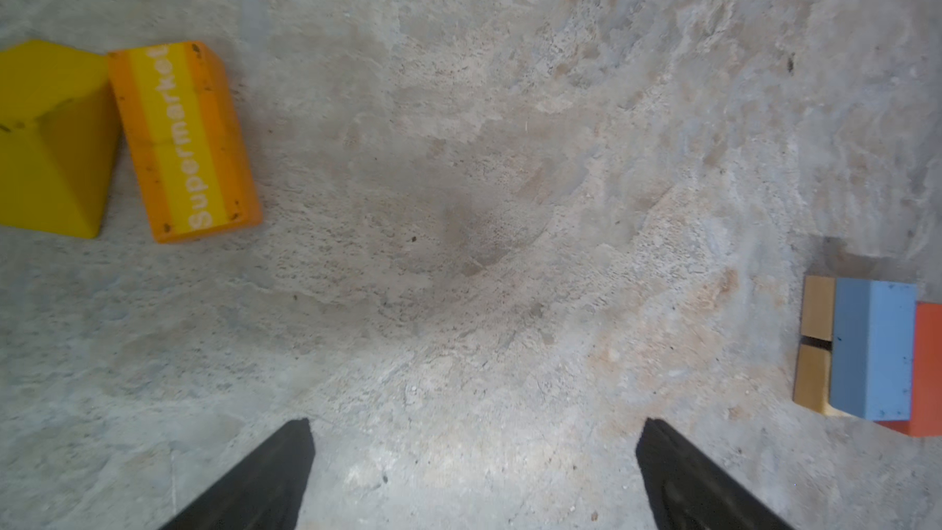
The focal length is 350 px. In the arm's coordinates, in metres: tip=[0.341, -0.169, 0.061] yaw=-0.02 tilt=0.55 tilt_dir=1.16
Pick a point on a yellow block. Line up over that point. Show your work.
Yellow block: at (65, 199)
Where the gripper would land: (444, 371)
Gap right in the image ≈ -0.119 m
Gap up in the image ≈ 0.063 m
Image right, in the arm's axes = (cos(yaw), sin(yaw)) = (cos(-0.02), sin(-0.02)) = (1.000, -0.020)
Image up, in the arm's axes = (-sin(yaw), cos(yaw)) = (0.020, 1.000)
Move = gap right · image right + gap up · image up = -0.119 · (1.000, -0.020) + 0.063 · (0.020, 1.000) = (-0.118, 0.065) m
New position = tip + move = (0.341, -0.169) + (-0.118, 0.065) = (0.223, -0.104) m
Length of the move = √((-0.118)² + 0.065²) = 0.135 m
Lined up to begin with (within 0.02 m)? 0.135 ≥ 0.02, so no
